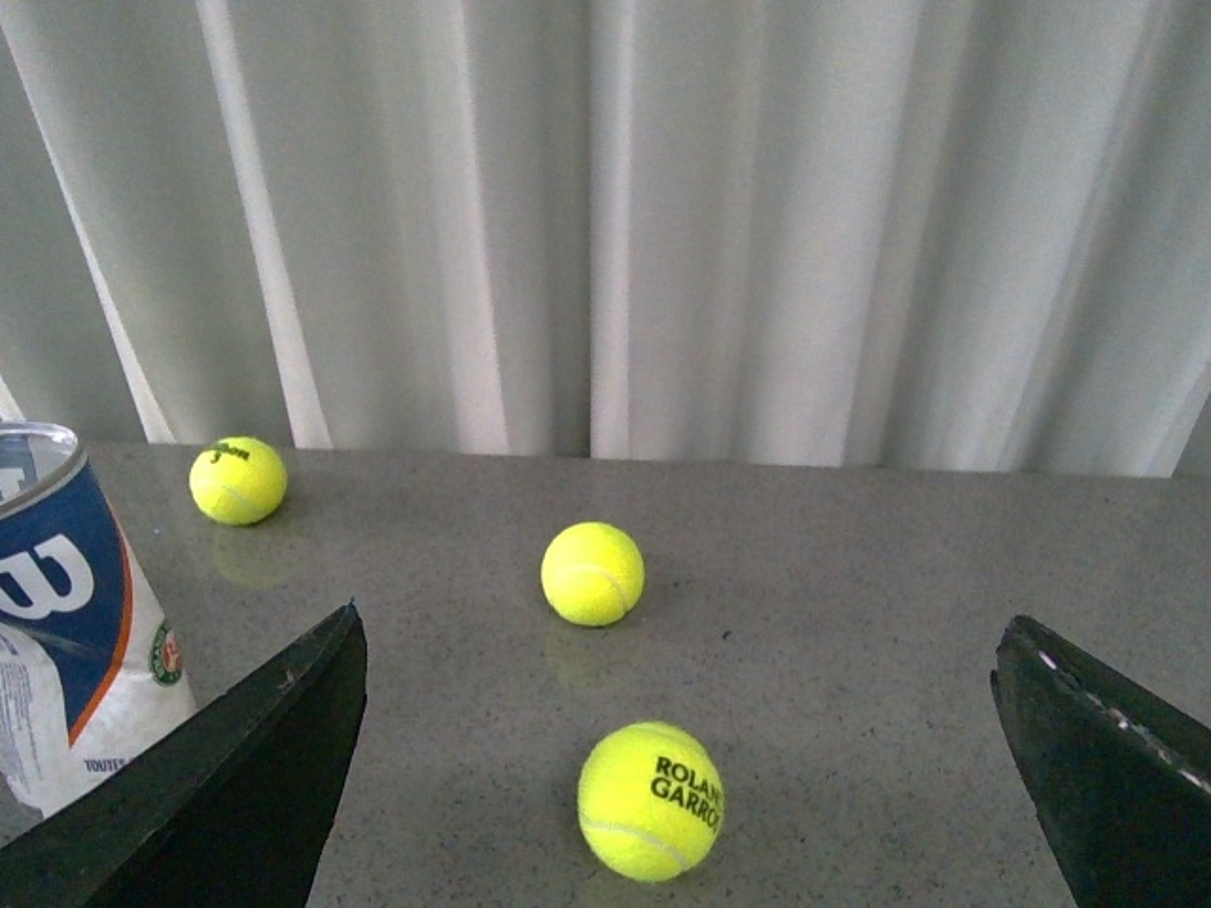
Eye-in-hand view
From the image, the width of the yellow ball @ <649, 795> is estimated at 64 millimetres.
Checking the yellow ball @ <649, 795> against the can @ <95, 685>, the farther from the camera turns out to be the yellow ball.
